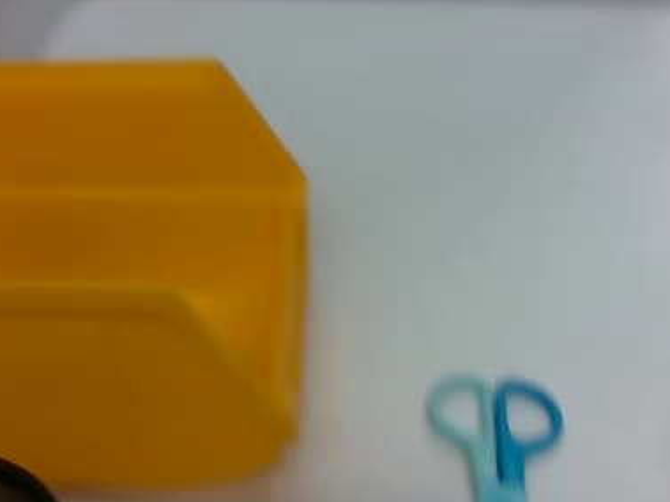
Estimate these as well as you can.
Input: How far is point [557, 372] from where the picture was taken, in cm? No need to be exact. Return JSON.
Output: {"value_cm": 48}
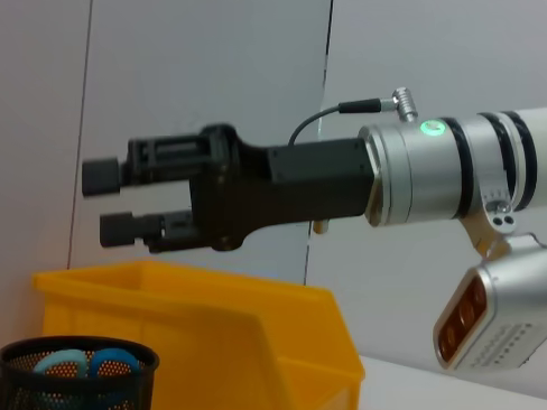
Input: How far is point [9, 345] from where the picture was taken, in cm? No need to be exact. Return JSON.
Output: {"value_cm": 37}
